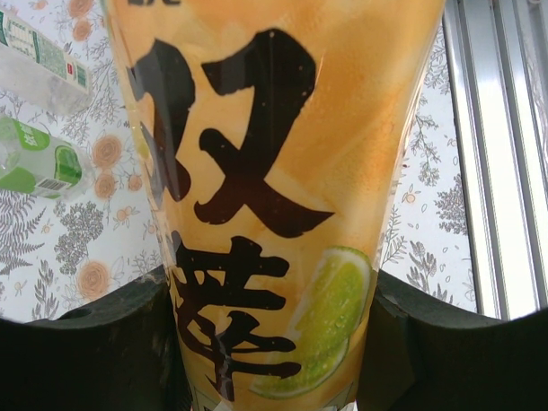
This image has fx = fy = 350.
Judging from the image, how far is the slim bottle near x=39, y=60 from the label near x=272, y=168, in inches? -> around 15.8 inches
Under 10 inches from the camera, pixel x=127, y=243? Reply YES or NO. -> NO
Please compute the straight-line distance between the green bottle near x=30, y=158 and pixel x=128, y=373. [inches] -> around 13.1 inches
